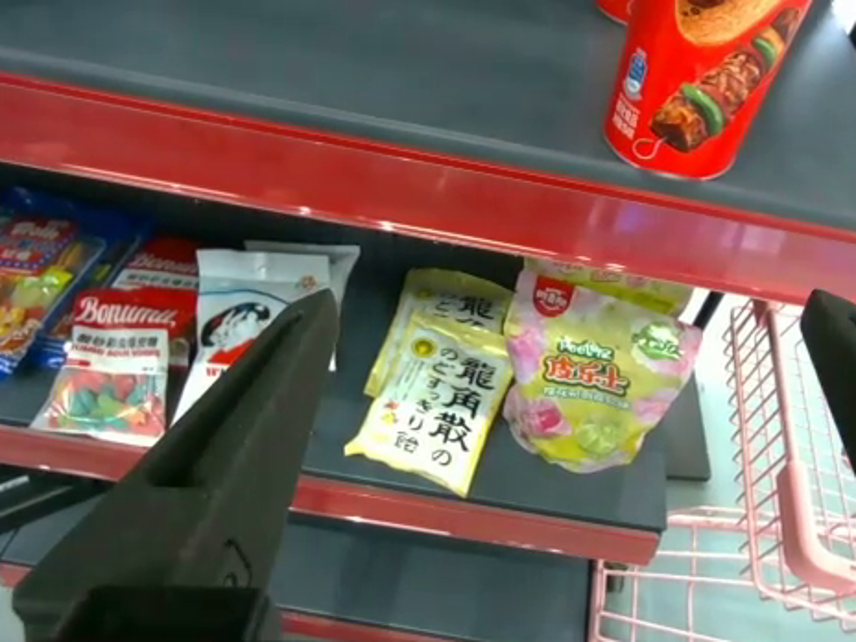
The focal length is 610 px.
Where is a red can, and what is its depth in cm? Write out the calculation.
Pixel: (703, 52)
Edge pixels: (622, 60), (765, 93)
Apparent span = √((765 − 622)² + (93 − 60)²) = 147 px
Actual span ≈ 6.0 cm
Distance = focal length × actual span ÷ apparent span = 610 × 6.0 ÷ 147 = 24.9 cm
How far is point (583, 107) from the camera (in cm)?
30.4
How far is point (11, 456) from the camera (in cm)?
61.3
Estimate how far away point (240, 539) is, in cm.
8.4
